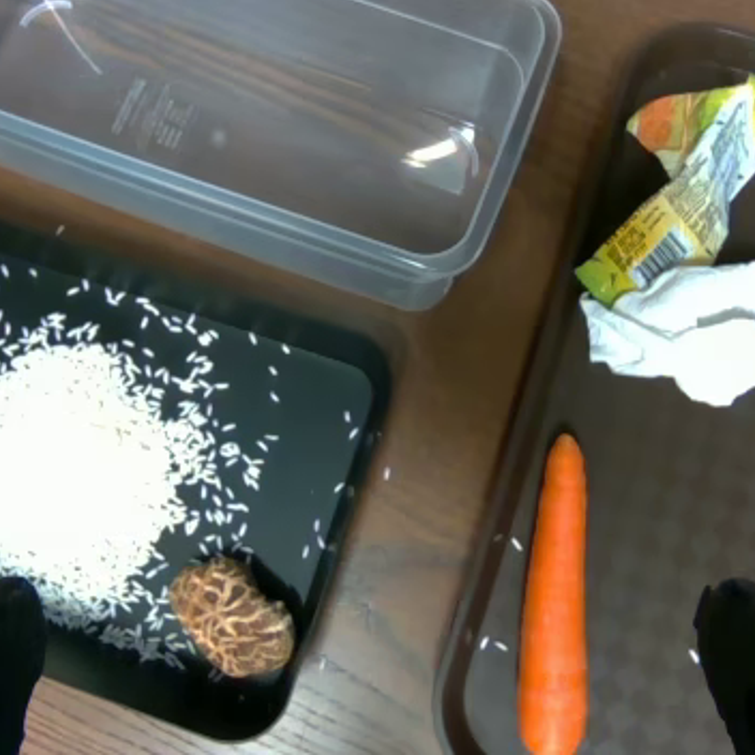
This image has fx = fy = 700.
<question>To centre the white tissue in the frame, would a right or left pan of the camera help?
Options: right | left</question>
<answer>right</answer>
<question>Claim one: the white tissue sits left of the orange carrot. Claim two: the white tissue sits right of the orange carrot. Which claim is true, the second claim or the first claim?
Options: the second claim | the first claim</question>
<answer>the second claim</answer>
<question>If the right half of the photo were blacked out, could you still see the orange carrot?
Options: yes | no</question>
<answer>no</answer>
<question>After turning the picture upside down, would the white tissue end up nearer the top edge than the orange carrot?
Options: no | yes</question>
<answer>no</answer>
